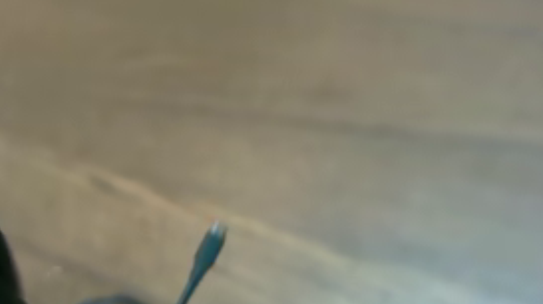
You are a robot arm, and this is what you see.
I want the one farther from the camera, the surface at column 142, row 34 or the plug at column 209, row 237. surface at column 142, row 34
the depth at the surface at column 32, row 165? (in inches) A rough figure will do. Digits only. 20
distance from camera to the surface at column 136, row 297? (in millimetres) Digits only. 434
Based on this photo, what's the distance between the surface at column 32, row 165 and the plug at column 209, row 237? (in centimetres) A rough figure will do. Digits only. 17
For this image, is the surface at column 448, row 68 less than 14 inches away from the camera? No
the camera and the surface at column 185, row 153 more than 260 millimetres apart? Yes
